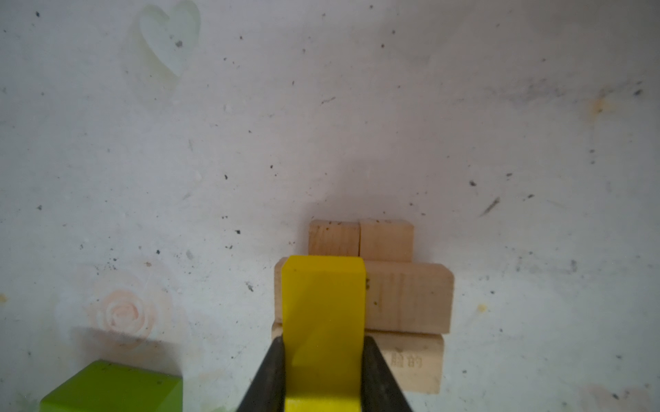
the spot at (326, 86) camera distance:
4.5 inches
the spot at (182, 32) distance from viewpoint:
4.7 inches
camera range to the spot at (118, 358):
5.9 inches
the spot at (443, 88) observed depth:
4.3 inches
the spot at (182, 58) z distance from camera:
4.7 inches
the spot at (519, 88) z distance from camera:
4.2 inches
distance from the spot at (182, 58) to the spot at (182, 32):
0.4 inches
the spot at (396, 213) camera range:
4.7 inches
